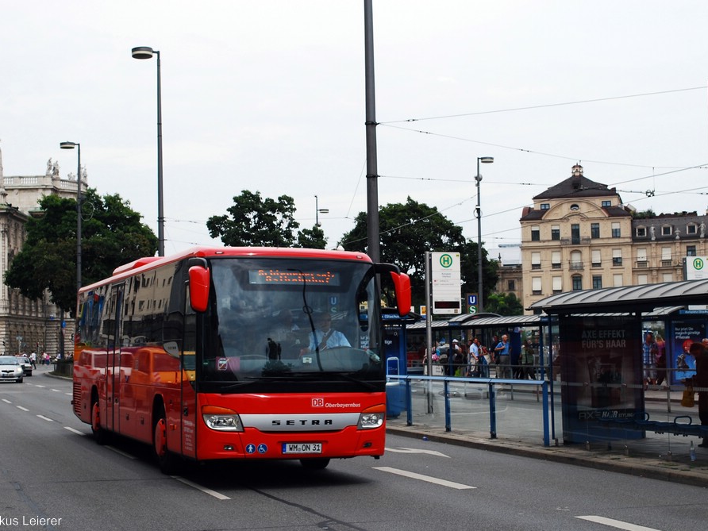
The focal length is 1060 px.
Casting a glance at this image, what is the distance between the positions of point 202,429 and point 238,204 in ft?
161

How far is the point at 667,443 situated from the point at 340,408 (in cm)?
543

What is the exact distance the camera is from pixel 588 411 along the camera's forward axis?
16505 millimetres

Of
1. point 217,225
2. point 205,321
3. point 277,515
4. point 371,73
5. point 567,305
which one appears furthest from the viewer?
point 217,225

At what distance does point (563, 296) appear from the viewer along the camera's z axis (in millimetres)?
16740

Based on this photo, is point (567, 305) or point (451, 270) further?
point (451, 270)

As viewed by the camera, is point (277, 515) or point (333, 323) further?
point (333, 323)

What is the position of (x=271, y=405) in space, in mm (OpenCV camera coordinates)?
(-980, 1651, 12495)

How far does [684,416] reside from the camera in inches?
580

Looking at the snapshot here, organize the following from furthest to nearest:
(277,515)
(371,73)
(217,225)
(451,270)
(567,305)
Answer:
(217,225) → (451,270) → (371,73) → (567,305) → (277,515)

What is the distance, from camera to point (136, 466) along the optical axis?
15.5 metres

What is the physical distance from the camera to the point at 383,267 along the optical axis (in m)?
13.6

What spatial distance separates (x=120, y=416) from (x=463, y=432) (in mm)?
6360

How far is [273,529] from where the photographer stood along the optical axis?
381 inches

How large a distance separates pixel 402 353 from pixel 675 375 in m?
10.7

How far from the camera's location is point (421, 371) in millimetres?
37618

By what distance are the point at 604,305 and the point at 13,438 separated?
11.9 meters

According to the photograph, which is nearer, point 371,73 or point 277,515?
point 277,515

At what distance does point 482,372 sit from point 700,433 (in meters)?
19.3

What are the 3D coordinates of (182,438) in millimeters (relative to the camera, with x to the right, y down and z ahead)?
(-2123, 2147, 13124)

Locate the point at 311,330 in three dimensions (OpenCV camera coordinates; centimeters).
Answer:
(-52, 79, 1291)

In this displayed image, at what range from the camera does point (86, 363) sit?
68.0ft

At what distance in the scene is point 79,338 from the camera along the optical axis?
2205cm
